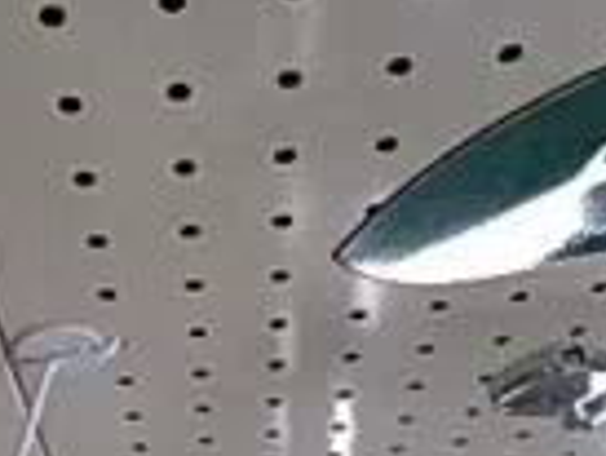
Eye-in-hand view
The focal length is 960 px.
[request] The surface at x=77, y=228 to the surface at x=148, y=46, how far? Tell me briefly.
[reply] That's roughly 7.3 cm.
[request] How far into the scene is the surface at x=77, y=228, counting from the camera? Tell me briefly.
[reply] Approximately 28.9 cm.
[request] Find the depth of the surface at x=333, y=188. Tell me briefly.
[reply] 29.7 cm.
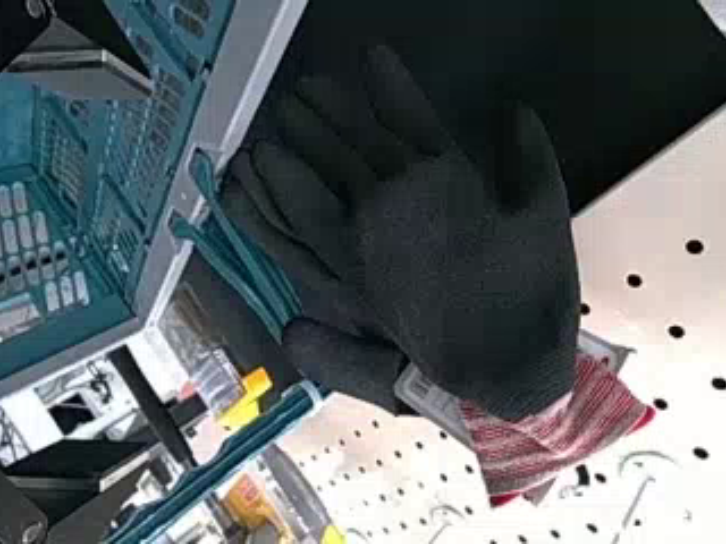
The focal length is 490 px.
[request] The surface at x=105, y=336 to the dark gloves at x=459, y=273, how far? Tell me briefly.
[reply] That's roughly 24.5 cm.
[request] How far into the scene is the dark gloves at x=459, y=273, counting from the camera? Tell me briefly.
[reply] Approximately 19.4 cm.
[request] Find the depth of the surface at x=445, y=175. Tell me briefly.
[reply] 19.9 cm.
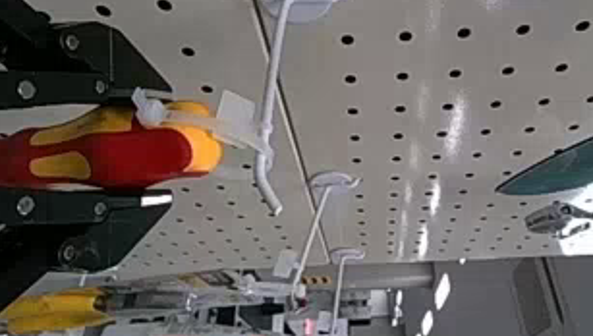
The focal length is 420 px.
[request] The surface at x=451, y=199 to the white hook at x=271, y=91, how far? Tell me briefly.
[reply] That's roughly 25.0 cm.
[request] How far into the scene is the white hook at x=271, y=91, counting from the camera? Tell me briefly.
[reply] Approximately 15.9 cm.
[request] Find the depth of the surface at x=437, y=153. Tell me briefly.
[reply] 29.3 cm.
